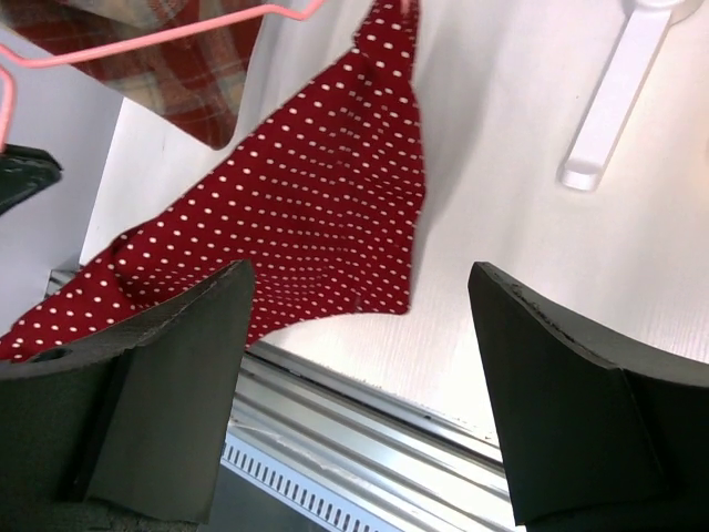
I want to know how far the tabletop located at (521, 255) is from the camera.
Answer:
16.5 inches
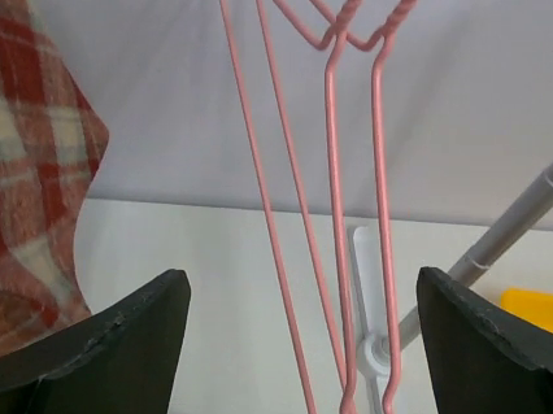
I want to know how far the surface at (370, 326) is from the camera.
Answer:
24.8 inches
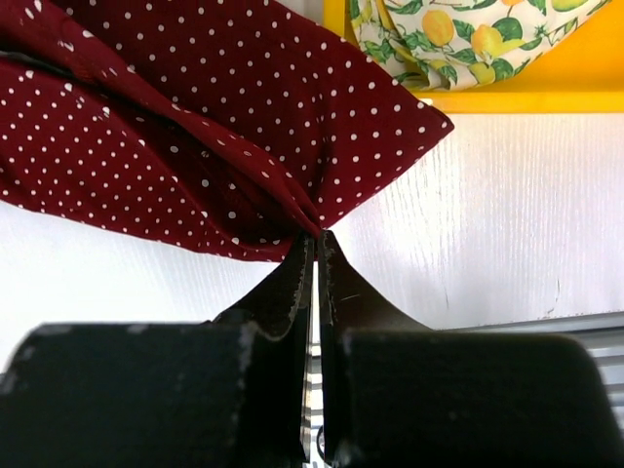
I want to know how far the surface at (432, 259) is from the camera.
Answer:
12.4 inches
